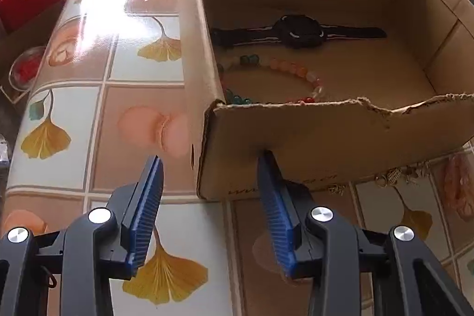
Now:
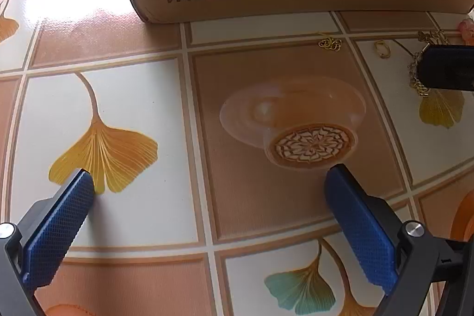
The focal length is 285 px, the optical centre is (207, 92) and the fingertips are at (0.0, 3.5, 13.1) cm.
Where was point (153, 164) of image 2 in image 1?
[205, 284]
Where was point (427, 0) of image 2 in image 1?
[427, 153]
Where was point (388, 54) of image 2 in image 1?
[384, 184]
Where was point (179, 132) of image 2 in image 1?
[223, 264]
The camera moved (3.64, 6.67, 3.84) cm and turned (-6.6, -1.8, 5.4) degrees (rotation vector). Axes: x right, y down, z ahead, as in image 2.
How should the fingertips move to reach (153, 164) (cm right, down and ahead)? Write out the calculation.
In image 1: (205, 284)
Lens distortion: significant, but it mostly cancels in the depth
With the camera's turn undone = (205, 284) rotated by (6.6, 1.8, -5.4) degrees = (229, 239)
Shift in x = 229 − 153 = 76 px
Pixels from centre = 229 − 207 = 22 px
Depth = (focal length × move right − pixels from centre × move ahead) / shift = (285 × 3.64 − 22 × 3.84) / 76 = (1037.4 − 84.48) / 76 = 952.92 / 76 = 12.5 cm
Right of the camera ≈ -2.5 cm
Down from the camera ≈ 3.3 cm
Offset = (right, down, depth) − fingertips = (-2.5, 3.3, 12.5) − (0.0, 3.5, 13.1) = (-2.5, -0.2, -0.6) cm
Between the fingers? maybe
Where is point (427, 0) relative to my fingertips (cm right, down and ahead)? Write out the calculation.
In image 1: (427, 153)
Lens distortion: too large to triangulate
Depth by eye ≈ 16.2 cm
Right of the camera ≈ 16.9 cm
Down from the camera ≈ -7.0 cm
Offset = (right, down, depth) − fingertips = (16.9, -7.0, 16.2) − (0.0, 3.5, 13.1) = (16.9, -10.5, 3.1) cm
Between the fingers? no
